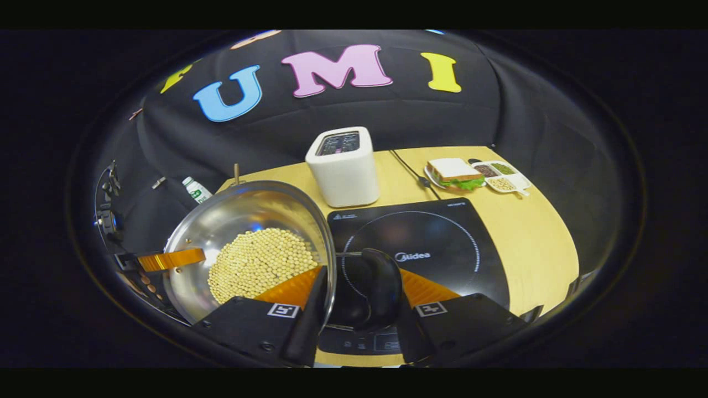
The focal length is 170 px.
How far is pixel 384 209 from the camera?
29.0cm

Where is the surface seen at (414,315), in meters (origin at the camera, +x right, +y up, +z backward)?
(0.030, -0.060, -0.064)

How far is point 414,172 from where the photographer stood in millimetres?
412

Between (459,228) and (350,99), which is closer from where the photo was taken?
(459,228)

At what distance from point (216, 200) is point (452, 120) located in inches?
33.81

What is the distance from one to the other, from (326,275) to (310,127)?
645 mm

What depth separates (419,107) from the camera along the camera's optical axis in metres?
0.492

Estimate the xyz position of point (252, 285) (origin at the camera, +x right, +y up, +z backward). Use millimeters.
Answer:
(-129, -105, -159)

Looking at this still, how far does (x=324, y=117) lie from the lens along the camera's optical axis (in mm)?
533

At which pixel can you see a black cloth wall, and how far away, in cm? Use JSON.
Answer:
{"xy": [331, 119], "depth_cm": 54.3}

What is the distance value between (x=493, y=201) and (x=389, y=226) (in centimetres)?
29.2

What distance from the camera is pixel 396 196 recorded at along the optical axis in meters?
0.365

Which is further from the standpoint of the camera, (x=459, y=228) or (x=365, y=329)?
(x=459, y=228)

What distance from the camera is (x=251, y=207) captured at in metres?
0.215

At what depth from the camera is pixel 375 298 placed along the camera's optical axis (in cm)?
9.7

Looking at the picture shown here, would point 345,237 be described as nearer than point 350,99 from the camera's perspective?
Yes

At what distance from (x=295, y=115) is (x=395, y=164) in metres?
0.442

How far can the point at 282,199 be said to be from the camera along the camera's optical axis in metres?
0.192
